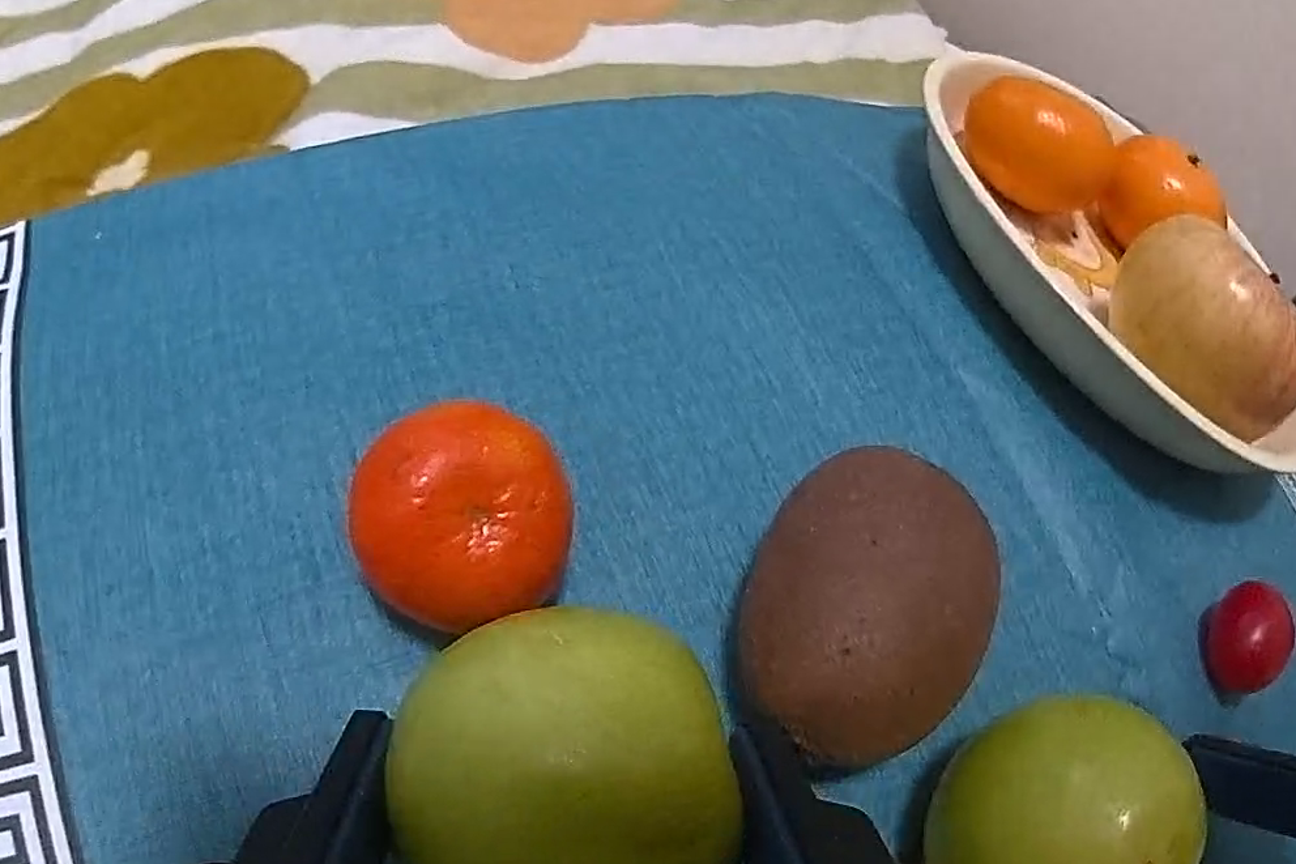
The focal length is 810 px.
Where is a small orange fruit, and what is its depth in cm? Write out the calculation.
Location: (459, 503)
Edges: (354, 550), (565, 477)
Size in the image = √((565 - 354)² + (550 - 477)²) = 223 px
Real size ≈ 3.6 cm
Depth = focal length · real size / size in the image = 810 · 3.6 / 223 = 13.1 cm
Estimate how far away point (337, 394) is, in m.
0.16
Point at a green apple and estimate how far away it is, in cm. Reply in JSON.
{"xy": [561, 787], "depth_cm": 8.9}
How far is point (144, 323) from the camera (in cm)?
16.3
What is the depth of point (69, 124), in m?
0.44
